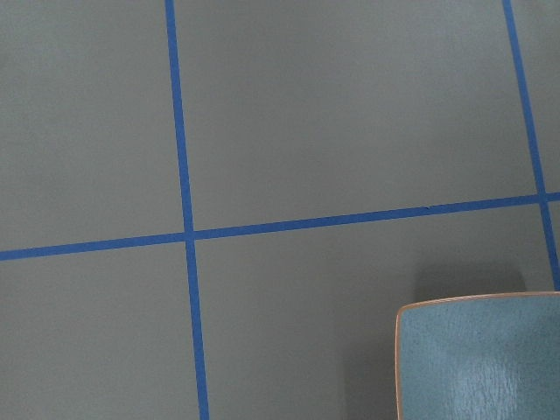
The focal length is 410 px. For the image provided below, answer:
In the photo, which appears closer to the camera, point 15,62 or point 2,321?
point 2,321

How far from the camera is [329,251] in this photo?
45.2 centimetres

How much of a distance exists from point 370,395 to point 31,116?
0.487 m

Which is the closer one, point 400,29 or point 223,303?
point 223,303

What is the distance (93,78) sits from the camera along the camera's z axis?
466 millimetres

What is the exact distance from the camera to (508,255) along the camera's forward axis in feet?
1.497

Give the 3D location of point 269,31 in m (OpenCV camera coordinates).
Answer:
(-0.013, -0.212, 0.477)

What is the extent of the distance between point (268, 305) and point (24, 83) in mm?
375

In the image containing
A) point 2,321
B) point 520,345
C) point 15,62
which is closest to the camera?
point 520,345

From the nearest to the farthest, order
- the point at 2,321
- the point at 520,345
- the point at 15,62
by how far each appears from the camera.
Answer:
the point at 520,345 < the point at 2,321 < the point at 15,62

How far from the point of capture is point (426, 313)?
1.265 ft

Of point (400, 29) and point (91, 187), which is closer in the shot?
point (91, 187)

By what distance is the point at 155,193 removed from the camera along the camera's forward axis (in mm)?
454

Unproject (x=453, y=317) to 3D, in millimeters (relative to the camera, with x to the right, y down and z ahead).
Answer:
(167, 102, 390)

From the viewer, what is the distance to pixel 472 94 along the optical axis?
476mm

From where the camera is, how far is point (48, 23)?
472 mm

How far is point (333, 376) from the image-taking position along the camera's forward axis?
17.24 inches

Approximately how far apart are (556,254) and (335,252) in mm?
252

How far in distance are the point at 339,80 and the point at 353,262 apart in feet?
0.692

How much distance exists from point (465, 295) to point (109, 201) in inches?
16.06

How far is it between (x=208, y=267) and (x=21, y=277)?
0.203 meters

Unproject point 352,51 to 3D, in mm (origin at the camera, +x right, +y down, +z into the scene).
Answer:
(85, -189, 477)

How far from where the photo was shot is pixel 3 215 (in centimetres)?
44.7
